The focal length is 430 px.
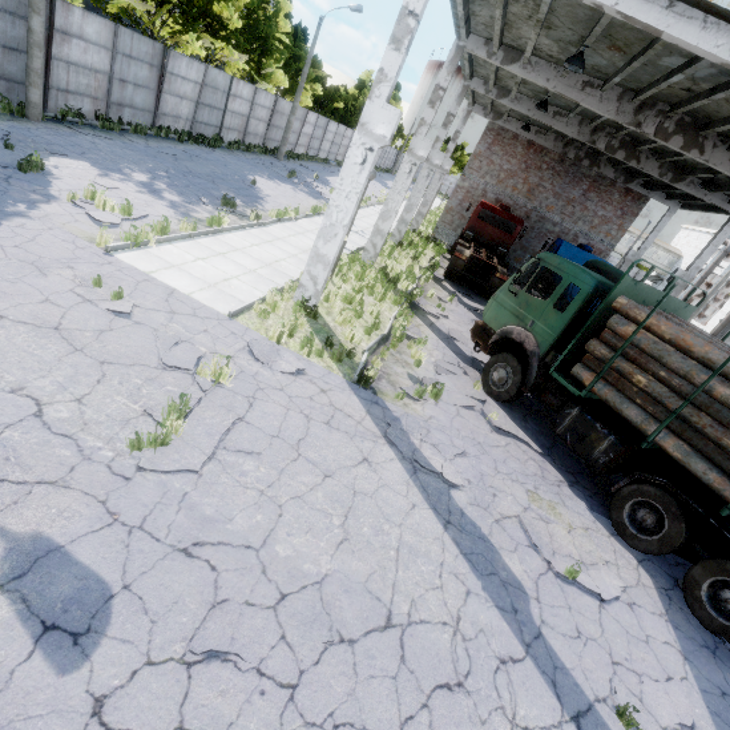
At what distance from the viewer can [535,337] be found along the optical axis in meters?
10.2

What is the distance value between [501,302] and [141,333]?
845cm

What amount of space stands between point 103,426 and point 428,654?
187 inches

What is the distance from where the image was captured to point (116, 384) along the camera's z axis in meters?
5.97

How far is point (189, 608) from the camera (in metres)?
3.94

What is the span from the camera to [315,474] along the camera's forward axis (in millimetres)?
6173

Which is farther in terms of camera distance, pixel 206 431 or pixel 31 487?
pixel 206 431

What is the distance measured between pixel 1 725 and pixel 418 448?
622 cm

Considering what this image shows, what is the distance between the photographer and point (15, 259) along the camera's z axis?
746 cm

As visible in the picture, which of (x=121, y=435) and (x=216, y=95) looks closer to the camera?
(x=121, y=435)

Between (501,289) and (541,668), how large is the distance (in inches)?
333

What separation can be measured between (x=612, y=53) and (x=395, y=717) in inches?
590

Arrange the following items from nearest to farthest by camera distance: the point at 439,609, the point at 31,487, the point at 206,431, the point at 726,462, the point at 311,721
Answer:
the point at 311,721 → the point at 31,487 → the point at 439,609 → the point at 206,431 → the point at 726,462

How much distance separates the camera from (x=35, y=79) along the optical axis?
14.2m

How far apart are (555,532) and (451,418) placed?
9.79ft

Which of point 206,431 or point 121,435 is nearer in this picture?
point 121,435

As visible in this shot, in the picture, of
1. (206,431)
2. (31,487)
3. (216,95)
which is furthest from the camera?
(216,95)

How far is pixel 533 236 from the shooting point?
28.2 metres

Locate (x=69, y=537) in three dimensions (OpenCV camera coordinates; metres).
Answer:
(-2.89, 1.69, 4.00)

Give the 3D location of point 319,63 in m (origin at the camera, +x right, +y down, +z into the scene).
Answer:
(-4.57, -30.00, 43.33)

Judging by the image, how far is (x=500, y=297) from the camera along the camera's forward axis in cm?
1126

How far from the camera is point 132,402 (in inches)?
229

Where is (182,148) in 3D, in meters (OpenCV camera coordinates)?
(-9.12, -10.79, 21.34)
